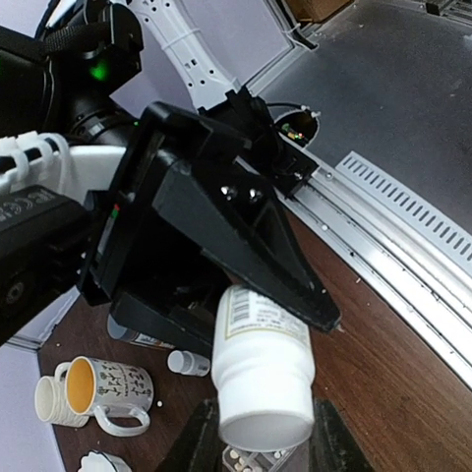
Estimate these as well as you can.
Operator: If a zoomed-in crop is centered on the small white bottle at (184,363) and I want it on the round white cap at (266,408) instead, which way do I slide the crop, right or left?
Robot: right
Operator: Does moving the round white cap at (266,408) a short way to the right in the image take it farther from the small white bottle at (184,363)?
Robot: yes
Operator: Assuming they are the same real size, which would fill less of this camera's frame, the round white cap at (266,408) or the small white bottle at (184,363)?
Robot: the small white bottle
